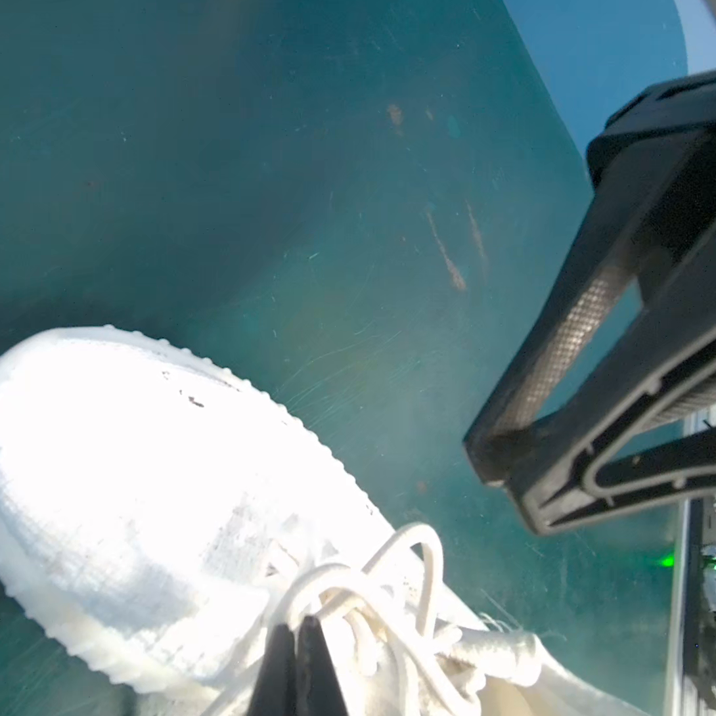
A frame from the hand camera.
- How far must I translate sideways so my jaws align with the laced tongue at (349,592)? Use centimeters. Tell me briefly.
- About 1.5 cm right.
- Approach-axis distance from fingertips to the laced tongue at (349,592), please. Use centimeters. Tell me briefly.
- Roughly 1.6 cm ahead of the tips.
